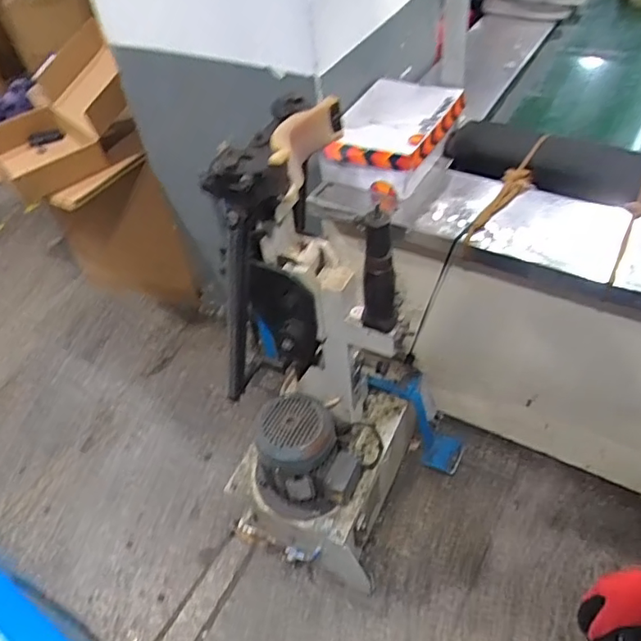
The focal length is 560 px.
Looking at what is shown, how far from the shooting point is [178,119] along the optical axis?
1.468m

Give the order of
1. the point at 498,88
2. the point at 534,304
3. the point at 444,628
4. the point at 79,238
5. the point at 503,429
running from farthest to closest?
1. the point at 79,238
2. the point at 498,88
3. the point at 503,429
4. the point at 444,628
5. the point at 534,304

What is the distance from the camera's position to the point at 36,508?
164.8 centimetres

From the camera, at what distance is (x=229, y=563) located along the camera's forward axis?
4.765ft

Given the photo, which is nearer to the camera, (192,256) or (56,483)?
(56,483)

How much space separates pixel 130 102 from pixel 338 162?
2.169ft

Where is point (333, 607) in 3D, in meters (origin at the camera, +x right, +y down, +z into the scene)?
(0.031, 0.700, 1.361)

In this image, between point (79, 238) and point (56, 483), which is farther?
point (79, 238)

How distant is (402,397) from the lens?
1447 millimetres

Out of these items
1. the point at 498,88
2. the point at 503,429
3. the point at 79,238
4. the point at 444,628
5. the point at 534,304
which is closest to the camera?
the point at 534,304

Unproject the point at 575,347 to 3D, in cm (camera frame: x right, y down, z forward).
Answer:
(55.4, 5.8, 121.6)

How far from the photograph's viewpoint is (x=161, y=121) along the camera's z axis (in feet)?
4.902

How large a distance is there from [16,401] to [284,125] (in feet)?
5.006

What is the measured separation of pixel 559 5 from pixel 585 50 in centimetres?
14.4

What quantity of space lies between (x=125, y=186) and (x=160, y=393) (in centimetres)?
67.1

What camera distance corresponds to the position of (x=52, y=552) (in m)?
1.510

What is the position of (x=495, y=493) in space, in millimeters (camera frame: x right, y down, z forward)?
(467, 463, 1491)

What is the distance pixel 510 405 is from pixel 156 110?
1.214 m

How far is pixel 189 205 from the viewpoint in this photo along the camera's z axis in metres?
1.749

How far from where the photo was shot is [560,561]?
1.361m

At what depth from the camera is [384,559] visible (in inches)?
55.97

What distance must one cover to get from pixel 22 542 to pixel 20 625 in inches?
40.02

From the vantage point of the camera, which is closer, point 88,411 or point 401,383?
point 401,383
